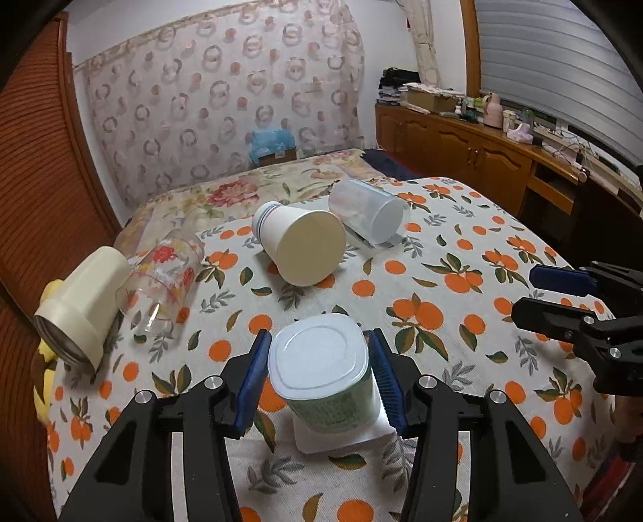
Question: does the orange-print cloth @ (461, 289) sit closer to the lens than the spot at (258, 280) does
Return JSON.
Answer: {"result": true}

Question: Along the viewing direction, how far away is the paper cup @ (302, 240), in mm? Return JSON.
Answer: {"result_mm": 200}

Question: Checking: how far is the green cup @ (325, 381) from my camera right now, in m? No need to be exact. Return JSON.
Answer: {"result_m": 0.09}

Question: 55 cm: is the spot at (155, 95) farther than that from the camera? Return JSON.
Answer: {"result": true}

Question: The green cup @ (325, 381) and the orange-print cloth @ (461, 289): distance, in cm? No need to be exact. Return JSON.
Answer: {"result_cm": 18}

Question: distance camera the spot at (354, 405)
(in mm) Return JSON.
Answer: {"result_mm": 102}

